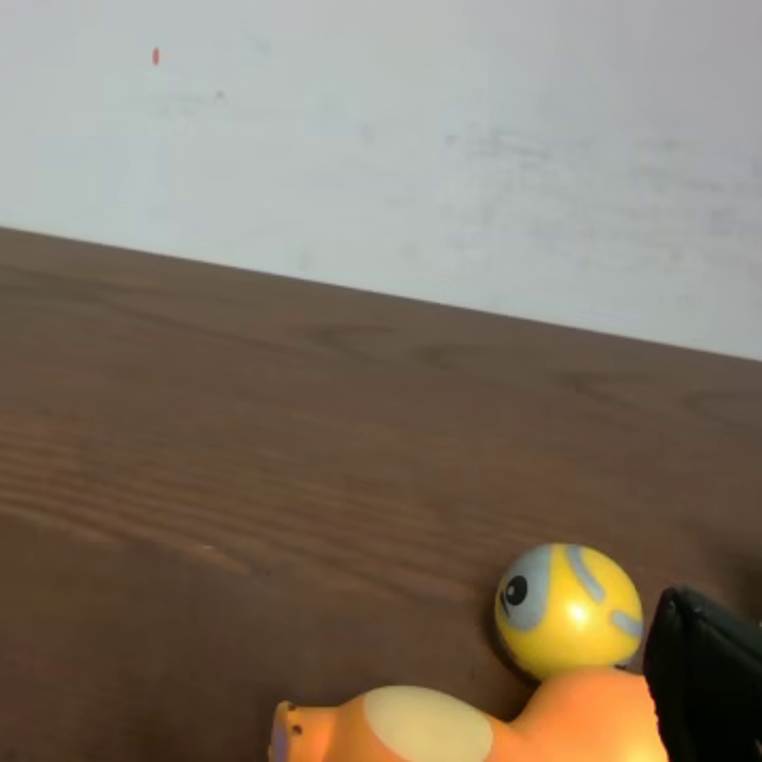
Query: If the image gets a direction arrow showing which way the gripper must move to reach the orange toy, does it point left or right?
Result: right
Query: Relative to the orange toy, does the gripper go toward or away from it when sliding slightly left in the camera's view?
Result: away from
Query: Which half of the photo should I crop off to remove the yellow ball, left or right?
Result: right
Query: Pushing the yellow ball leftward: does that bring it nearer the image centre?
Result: yes
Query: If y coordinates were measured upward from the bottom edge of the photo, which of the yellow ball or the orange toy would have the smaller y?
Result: the orange toy
